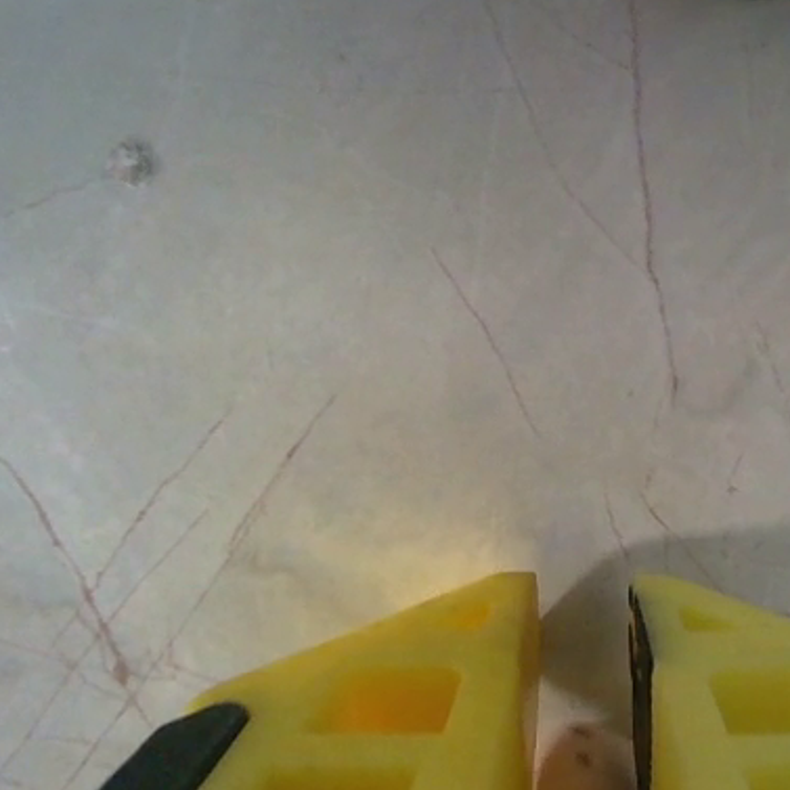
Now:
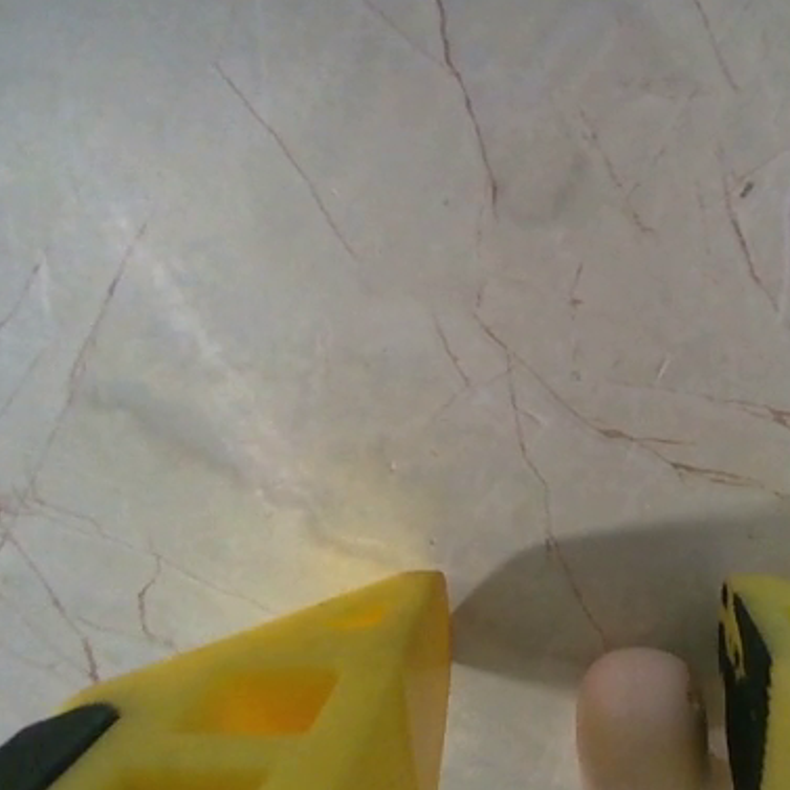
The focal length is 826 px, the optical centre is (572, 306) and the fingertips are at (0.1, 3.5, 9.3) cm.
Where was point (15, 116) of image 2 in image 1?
[219, 277]
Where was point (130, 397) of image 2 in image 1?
[293, 561]
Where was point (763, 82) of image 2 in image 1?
out of view
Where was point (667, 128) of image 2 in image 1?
out of view
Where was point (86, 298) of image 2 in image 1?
[263, 461]
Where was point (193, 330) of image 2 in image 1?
[370, 497]
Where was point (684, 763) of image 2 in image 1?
out of view
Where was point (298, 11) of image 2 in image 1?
[519, 209]
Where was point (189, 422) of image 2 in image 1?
[351, 588]
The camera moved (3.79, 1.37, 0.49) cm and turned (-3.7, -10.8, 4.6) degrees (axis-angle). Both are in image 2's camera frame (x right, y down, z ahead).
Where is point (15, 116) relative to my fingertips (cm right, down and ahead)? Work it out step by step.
In image 1: (219, 277)
Lens distortion: small
With the camera's turn undone = (219, 277) rotated by (3.7, 10.8, -4.6) degrees = (387, 247)
Shift in x = 387 - 15 = 372 px
Pixels from centre = 387 - 572 = -185 px
Depth = (focal length × move right - pixels from centre × move ahead) / shift = (826 × 3.79 - (-185) × 0.49) / 372 = (3130.54 - (-90.65)) / 372 = 3221.19 / 372 = 8.7 cm
Right of the camera = (x - centre x) × depth / focal length = (15 - 572) × 8.7 / 826 = -5.9 cm
Down from the camera = (y - centre y) × depth / focal length = (116 - 306) × 8.7 / 826 = -2.0 cm
Offset = (right, down, depth) - fingertips = (-5.9, -2.0, 8.7) - (0.1, 3.5, 9.3) = (-6.0, -5.5, -0.6) cm
Would closing now pinch that exact spot? no
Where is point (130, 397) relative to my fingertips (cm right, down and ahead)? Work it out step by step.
In image 1: (293, 561)
Lens distortion: small
With the camera's turn undone = (293, 561) rotated by (3.7, 10.8, -4.6) degrees = (479, 509)
Shift in x = 479 - 130 = 349 px
Pixels from centre = 479 - 572 = -93 px
Depth = (focal length × move right - pixels from centre × move ahead) / shift = (826 × 3.79 - (-93) × 0.49) / 349 = (3130.54 - (-45.57)) / 349 = 3176.11 / 349 = 9.1 cm
Right of the camera = (x - centre x) × depth / focal length = (130 - 572) × 9.1 / 826 = -4.9 cm
Down from the camera = (y - centre y) × depth / focal length = (397 - 306) × 9.1 / 826 = 1.0 cm
Offset = (right, down, depth) - fingertips = (-4.9, 1.0, 9.1) - (0.1, 3.5, 9.3) = (-5.0, -2.5, -0.2) cm
Would closing now pinch that exact spot? no
